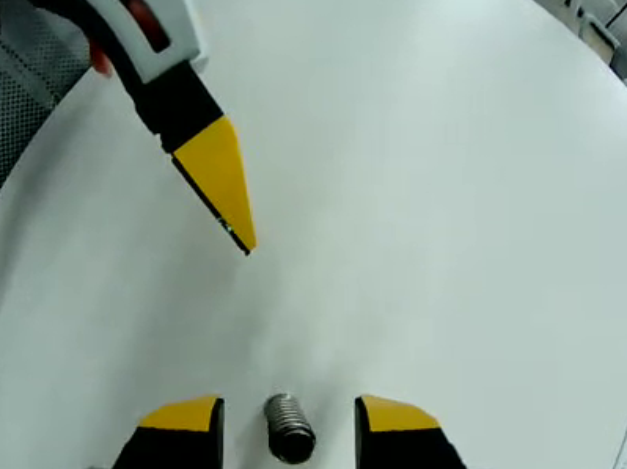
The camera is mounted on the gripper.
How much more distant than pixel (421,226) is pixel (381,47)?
4.3 cm

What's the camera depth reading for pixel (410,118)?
21.3 cm

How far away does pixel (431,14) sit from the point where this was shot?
26.4 cm

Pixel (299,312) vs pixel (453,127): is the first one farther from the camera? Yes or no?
no

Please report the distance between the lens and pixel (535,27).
31.7 cm

